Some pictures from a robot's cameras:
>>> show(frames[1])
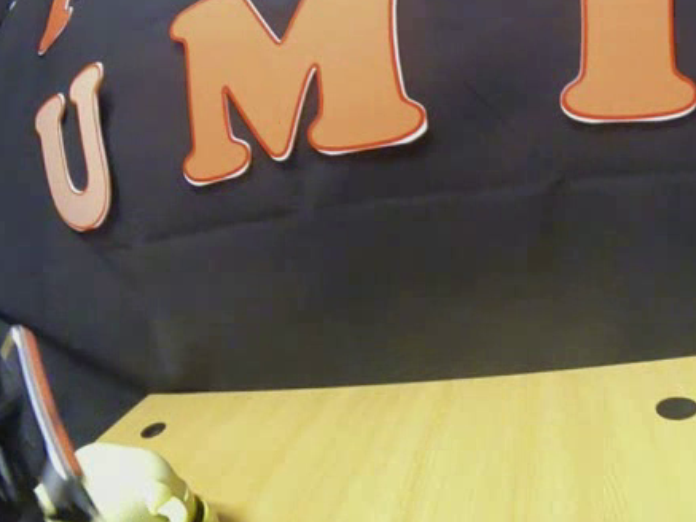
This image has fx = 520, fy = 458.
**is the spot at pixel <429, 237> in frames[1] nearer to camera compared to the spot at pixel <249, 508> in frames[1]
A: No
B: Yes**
A

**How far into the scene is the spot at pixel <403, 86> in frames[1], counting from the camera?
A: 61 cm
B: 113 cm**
A

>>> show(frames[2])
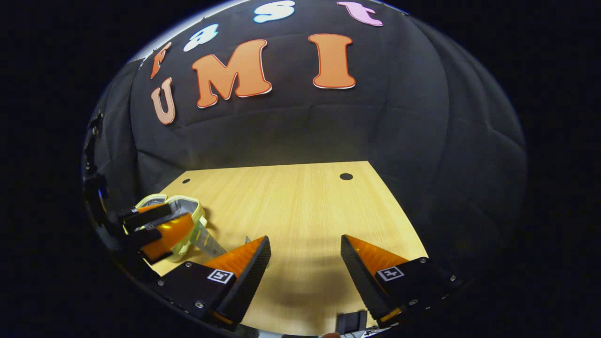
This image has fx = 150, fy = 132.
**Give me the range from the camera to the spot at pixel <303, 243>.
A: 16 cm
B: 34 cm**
B

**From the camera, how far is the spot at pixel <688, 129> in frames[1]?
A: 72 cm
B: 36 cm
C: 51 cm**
C

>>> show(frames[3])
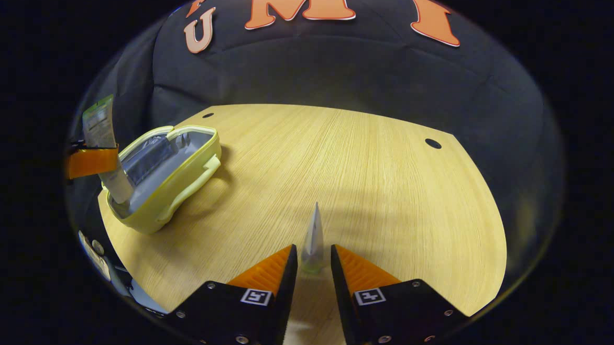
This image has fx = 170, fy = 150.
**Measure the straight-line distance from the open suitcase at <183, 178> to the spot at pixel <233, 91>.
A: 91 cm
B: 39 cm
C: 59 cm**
C

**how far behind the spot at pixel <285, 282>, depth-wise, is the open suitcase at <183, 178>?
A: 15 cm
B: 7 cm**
A

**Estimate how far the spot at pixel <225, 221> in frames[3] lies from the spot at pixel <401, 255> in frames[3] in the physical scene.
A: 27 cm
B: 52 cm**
A

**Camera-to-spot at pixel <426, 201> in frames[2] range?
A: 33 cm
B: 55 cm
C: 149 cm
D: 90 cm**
B

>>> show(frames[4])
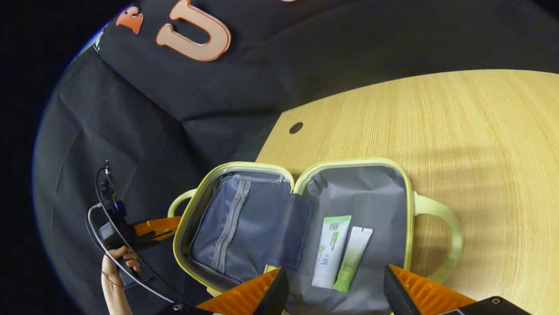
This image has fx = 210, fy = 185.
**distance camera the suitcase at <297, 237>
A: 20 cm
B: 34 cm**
B

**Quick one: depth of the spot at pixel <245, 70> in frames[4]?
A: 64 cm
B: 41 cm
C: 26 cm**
A

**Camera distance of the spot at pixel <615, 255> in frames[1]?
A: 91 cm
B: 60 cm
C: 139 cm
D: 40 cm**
B

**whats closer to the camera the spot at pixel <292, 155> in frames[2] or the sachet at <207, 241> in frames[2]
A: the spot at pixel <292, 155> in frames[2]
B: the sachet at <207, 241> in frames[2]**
B

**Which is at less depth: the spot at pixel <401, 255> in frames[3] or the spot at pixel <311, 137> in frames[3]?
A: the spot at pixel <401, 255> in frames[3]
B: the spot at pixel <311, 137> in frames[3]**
A

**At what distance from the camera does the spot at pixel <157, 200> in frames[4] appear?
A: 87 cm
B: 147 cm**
A

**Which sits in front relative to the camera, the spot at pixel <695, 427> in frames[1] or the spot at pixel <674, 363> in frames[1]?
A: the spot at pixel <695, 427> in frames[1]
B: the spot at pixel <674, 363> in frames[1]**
A

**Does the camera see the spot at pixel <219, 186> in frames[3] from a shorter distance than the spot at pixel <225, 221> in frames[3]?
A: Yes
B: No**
B

